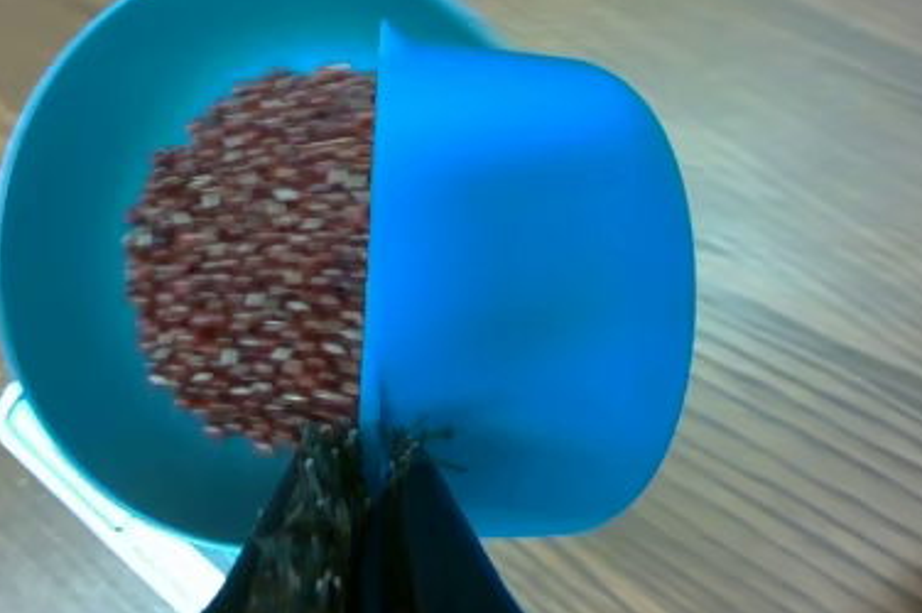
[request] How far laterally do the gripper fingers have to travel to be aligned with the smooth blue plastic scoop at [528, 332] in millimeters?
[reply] 19 mm right
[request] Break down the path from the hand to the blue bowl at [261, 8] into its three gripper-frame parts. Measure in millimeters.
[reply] 40 mm left, 18 mm up, 185 mm forward
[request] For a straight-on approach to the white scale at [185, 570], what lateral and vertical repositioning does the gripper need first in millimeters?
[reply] 76 mm left, 185 mm down
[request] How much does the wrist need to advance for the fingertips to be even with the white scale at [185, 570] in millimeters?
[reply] approximately 141 mm
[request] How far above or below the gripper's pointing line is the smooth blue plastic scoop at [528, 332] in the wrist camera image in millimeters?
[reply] 13 mm up
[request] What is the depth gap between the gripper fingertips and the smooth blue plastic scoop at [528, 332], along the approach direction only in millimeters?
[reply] approximately 13 mm
